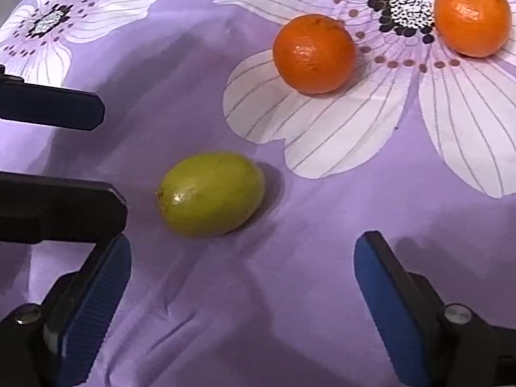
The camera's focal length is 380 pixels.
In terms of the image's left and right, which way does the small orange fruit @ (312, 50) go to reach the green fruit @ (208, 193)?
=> left
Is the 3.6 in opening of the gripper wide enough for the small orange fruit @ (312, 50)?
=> yes
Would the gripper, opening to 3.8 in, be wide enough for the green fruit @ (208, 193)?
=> yes
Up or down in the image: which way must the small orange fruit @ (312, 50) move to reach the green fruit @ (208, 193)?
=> down
